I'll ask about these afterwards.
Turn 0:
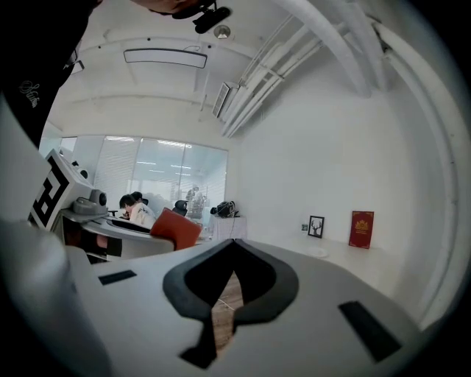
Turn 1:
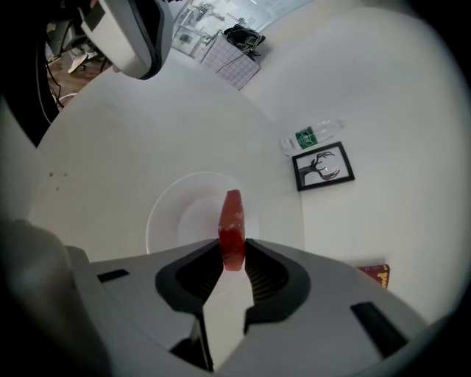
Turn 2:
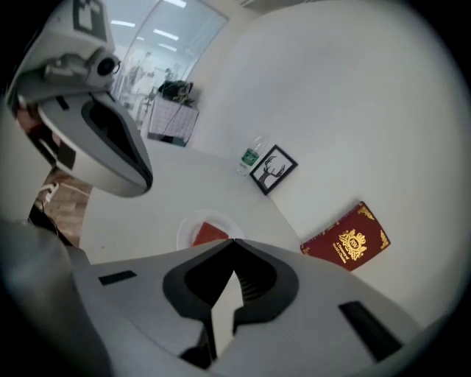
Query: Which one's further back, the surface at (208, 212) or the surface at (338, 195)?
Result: The surface at (338, 195).
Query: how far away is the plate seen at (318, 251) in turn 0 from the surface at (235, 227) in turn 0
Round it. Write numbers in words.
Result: One hundred seventy-three centimetres.
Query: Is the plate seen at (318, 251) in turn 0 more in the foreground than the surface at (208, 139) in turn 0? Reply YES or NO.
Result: YES.
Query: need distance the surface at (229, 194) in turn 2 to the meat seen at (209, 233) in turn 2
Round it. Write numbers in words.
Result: Nineteen centimetres.
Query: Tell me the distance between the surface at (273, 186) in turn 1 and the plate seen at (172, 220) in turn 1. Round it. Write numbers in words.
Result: Twenty-three centimetres.
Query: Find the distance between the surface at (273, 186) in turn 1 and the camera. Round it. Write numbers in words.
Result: Twenty-seven centimetres.
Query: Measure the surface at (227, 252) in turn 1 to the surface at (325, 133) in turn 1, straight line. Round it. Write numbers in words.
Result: Forty centimetres.
